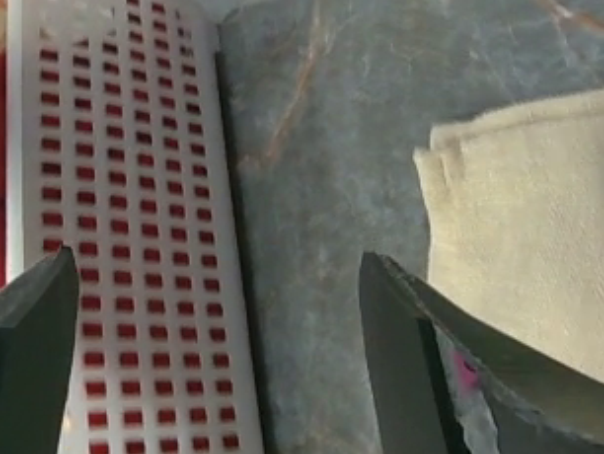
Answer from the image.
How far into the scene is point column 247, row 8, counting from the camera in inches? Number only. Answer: 13.6
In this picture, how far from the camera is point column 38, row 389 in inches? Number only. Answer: 4.6
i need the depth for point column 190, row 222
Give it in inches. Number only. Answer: 12.7
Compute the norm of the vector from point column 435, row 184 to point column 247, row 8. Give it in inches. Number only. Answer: 6.5
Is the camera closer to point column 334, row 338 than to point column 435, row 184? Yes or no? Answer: No
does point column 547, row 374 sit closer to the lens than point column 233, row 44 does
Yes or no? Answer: Yes
